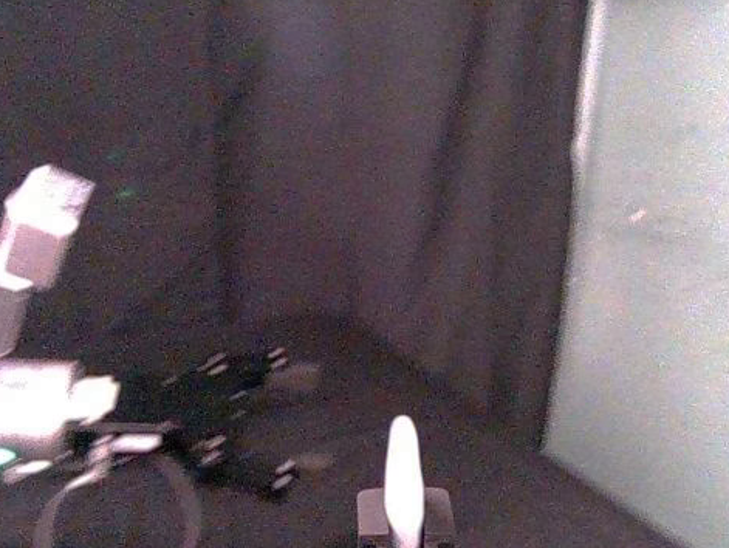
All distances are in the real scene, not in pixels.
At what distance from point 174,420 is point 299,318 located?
20.65 inches

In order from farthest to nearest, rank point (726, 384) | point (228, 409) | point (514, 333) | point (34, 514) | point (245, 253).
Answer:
point (514, 333), point (245, 253), point (726, 384), point (34, 514), point (228, 409)

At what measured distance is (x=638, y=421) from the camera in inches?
32.21

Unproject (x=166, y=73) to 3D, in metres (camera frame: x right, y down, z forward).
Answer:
(-0.235, -0.238, 0.723)

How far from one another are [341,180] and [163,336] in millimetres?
319

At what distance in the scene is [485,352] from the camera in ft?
3.044

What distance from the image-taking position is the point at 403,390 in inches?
26.83

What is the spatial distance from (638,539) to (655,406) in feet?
1.274

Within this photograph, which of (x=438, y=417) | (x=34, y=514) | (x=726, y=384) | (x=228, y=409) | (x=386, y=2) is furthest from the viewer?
(x=386, y=2)

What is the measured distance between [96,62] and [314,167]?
0.952 feet

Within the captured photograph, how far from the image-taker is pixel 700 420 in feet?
2.434

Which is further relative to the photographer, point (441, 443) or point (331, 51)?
point (331, 51)

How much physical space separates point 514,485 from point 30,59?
0.667 m

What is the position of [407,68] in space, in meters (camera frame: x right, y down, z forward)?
(0.057, -0.271, 0.806)

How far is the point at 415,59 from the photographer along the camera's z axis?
0.805 meters

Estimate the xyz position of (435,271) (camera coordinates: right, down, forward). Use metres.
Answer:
(0.105, -0.003, 0.902)

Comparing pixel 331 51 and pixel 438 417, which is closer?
pixel 438 417

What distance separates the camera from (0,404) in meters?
0.334

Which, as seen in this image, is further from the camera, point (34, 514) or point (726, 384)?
point (726, 384)

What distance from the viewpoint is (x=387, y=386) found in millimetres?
688

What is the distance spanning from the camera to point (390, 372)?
728mm

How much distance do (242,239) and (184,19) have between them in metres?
0.281

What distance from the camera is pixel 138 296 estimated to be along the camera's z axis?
0.803m
